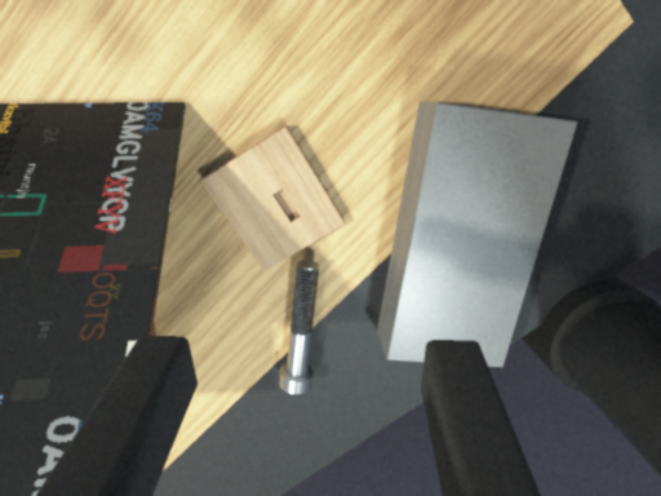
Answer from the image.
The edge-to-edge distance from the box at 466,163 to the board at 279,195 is 3.7 centimeters.
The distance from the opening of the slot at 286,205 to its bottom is 0.6 centimeters.
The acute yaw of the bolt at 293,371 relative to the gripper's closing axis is 83°.
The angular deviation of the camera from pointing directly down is 20°.
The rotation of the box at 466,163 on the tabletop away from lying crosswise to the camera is 83°.
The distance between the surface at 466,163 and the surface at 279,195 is 11.6 centimeters.
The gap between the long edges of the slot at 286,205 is 0.7 centimeters.
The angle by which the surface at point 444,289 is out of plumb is 90°.
